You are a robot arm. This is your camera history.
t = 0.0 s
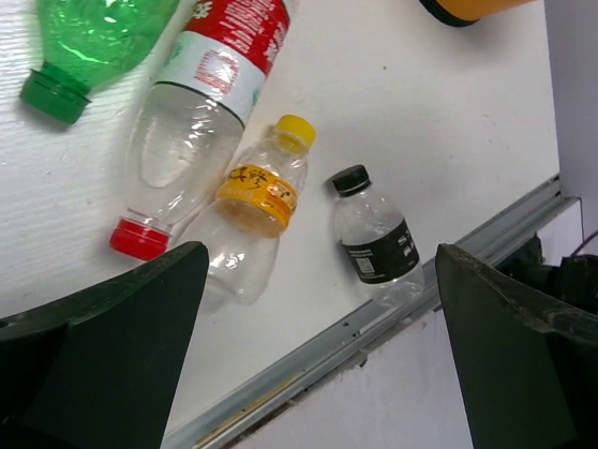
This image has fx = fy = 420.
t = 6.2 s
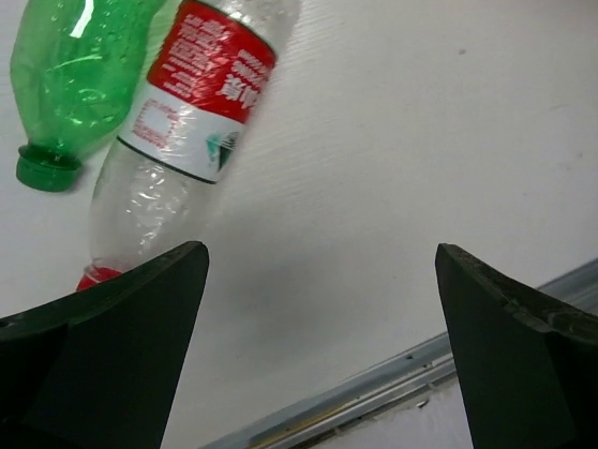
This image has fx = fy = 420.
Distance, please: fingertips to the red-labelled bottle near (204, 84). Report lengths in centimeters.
13.1

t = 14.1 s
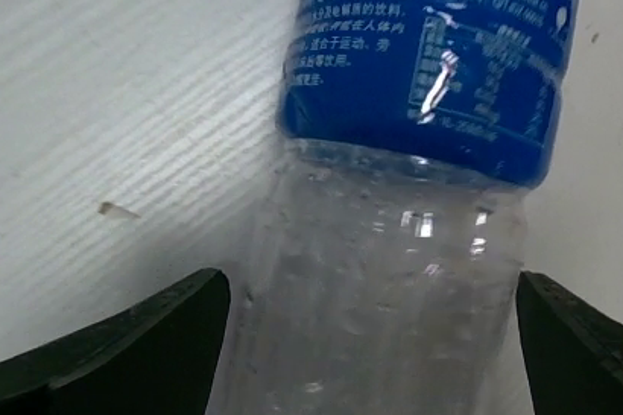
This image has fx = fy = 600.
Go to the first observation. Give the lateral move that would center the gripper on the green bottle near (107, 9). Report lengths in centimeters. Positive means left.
+12.1

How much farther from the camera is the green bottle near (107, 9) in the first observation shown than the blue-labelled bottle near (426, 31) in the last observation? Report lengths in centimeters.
11.8

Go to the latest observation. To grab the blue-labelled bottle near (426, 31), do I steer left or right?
right

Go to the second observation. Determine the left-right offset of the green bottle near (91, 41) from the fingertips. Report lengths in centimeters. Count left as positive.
+12.6

